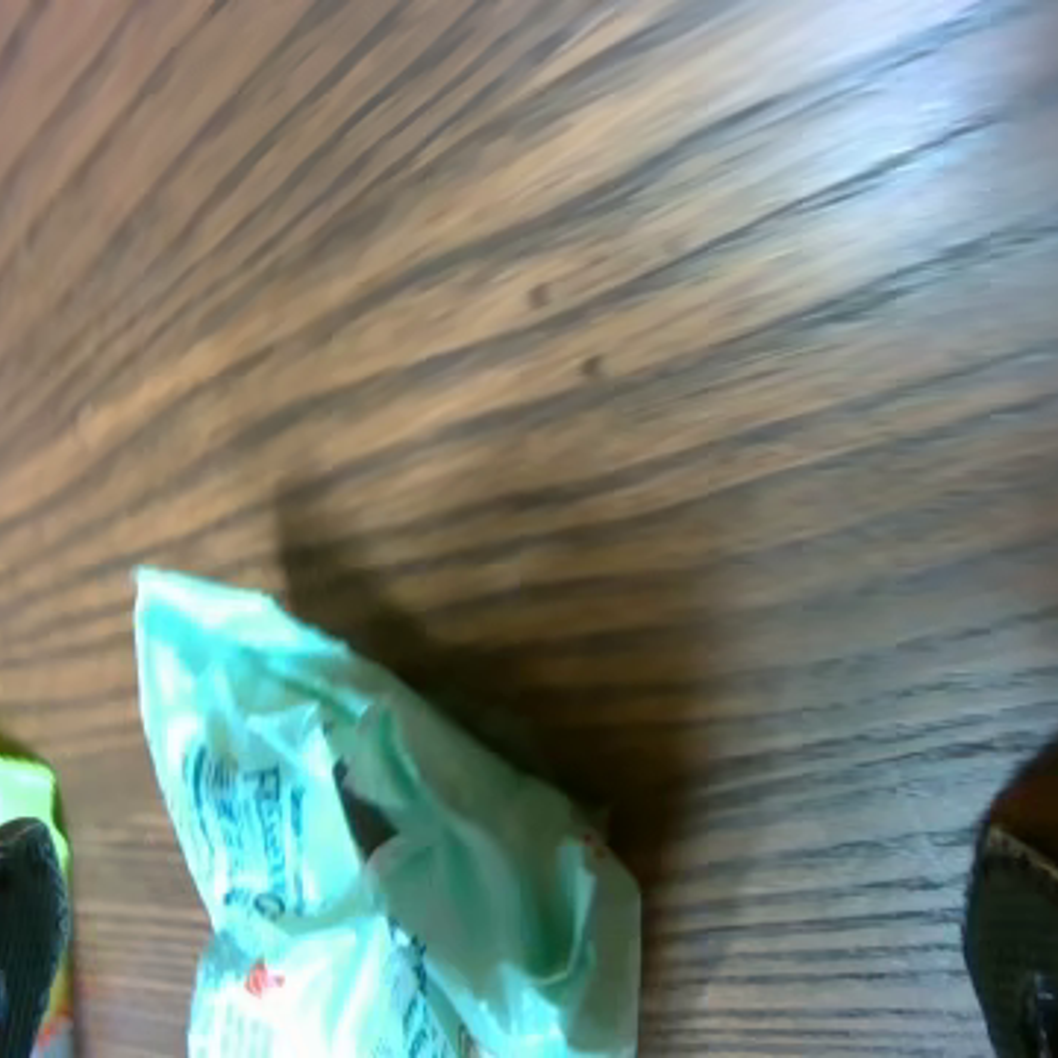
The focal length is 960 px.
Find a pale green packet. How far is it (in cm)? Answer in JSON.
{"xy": [433, 944], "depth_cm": 9.8}
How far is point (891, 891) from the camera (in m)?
0.102
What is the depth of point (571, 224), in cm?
9.2
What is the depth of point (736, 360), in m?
0.089
